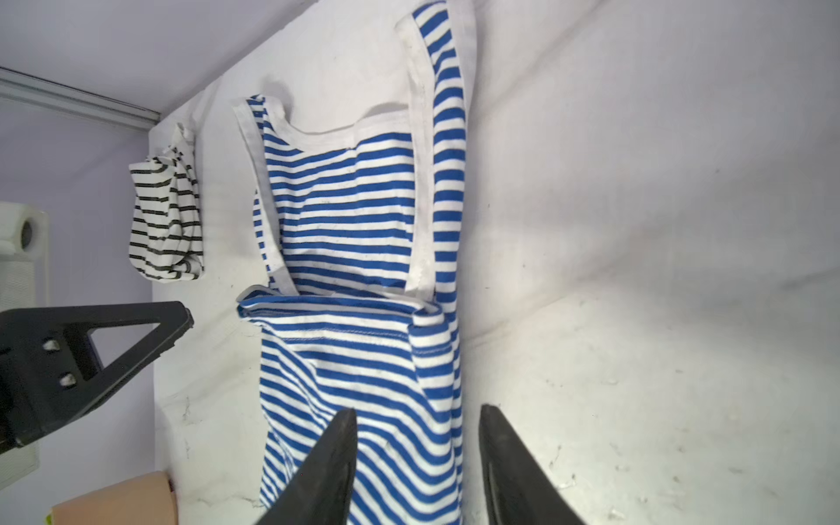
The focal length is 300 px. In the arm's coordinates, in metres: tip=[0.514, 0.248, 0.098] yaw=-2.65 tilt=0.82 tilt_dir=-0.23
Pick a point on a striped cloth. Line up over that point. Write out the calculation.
Striped cloth: pixel (164, 245)
Going straight down, the gripper lands at: (498, 364)
Offset right in the image: about -0.390 m
Offset up in the image: about 0.069 m
Image right, in the arm's axes = (cos(yaw), sin(yaw)) = (cos(-2.65), sin(-2.65)) = (-0.882, -0.472)
Image up, in the arm's axes = (-sin(yaw), cos(yaw)) = (0.472, -0.882)
Move = offset right * image right + offset up * image up = -0.390 * (-0.882, -0.472) + 0.069 * (0.472, -0.882) = (0.377, 0.123) m
Goal = tip + move = (0.514, 0.248) + (0.377, 0.123) = (0.891, 0.371) m
Length of the move = sqrt(0.377^2 + 0.123^2) = 0.397 m
Already lined up (within 0.02 m)? 0.397 >= 0.02, so no
